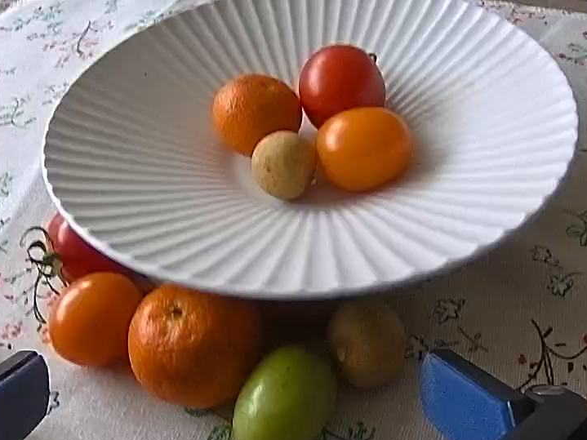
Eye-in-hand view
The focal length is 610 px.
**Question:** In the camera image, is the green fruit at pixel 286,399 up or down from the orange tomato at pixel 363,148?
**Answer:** down

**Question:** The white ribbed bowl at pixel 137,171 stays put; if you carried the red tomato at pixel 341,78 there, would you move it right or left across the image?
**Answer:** left

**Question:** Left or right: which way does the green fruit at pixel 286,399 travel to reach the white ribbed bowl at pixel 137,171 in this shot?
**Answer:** left

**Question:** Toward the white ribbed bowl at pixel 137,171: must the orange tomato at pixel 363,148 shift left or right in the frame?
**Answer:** left

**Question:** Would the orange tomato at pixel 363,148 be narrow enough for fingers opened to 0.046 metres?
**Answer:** yes

